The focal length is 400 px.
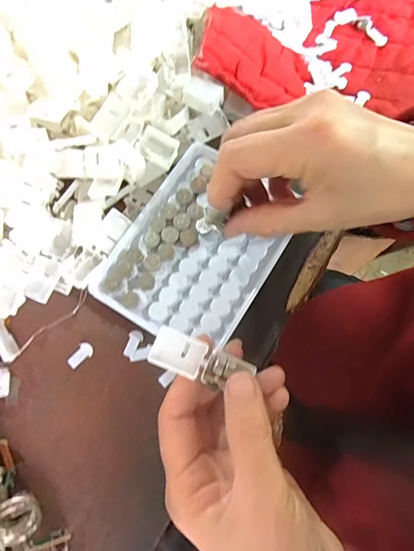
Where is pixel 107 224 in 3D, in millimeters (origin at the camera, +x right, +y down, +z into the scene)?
(-67, -34, 268)

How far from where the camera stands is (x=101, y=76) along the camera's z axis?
0.271 m

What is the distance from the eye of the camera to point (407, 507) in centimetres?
28.4

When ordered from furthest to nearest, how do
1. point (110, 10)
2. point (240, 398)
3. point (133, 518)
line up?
point (110, 10)
point (133, 518)
point (240, 398)

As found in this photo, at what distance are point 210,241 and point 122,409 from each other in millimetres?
122

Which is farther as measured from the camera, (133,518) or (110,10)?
(110,10)

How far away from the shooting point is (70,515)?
0.774 feet

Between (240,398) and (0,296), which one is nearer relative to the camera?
(240,398)

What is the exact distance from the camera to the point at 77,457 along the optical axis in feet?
0.807

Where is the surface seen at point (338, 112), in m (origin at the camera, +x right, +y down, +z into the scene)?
(0.061, -0.076, 0.186)

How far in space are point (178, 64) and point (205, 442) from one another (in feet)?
0.825

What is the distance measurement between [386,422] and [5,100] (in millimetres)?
370

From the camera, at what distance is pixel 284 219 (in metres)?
0.219

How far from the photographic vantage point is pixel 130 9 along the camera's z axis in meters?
0.294

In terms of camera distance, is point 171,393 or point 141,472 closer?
point 171,393

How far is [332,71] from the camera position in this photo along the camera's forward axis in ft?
1.017

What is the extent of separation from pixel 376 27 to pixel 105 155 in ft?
0.802

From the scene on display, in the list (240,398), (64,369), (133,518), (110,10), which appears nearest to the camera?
(240,398)

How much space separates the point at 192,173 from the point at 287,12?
16.5cm

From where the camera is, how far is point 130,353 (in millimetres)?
263

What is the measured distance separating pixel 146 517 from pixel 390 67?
0.363 m

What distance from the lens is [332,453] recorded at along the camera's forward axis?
1.072ft

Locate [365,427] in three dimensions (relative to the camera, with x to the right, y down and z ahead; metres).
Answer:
(0.131, 0.126, 0.332)
